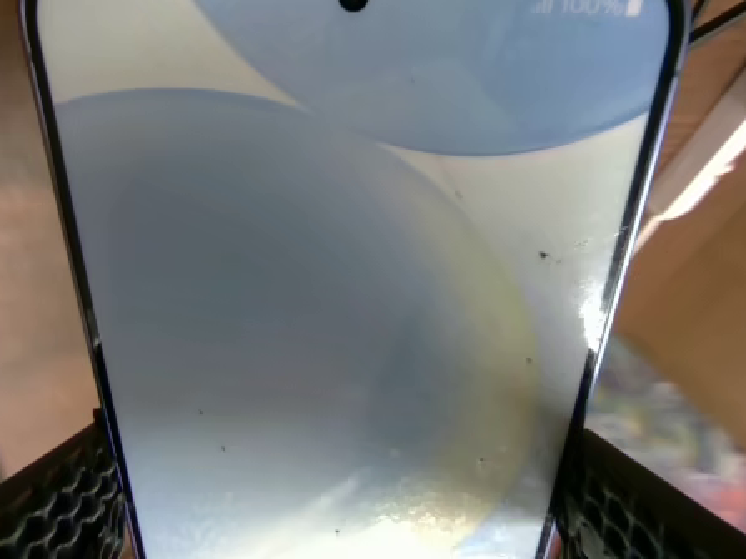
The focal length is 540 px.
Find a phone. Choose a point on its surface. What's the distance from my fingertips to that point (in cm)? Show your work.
Where the fingertips would meet: pixel (344, 451), depth ≈ 9.5 cm
Phone: pixel (353, 135), depth ≈ 6.3 cm
Ahead = object depth − fingertip depth = 6.3 − 9.5 = -3.2 cm
Right of the fingertips ≈ 0.1 cm
Down from the fingertips ≈ -4.8 cm
Total distance = √(ahead² + right² + down²) = √((-3.2)² + 0.1² + (-4.8)²) = 5.8 cm
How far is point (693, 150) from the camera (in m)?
0.409
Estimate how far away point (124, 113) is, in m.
0.063
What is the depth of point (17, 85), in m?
0.122
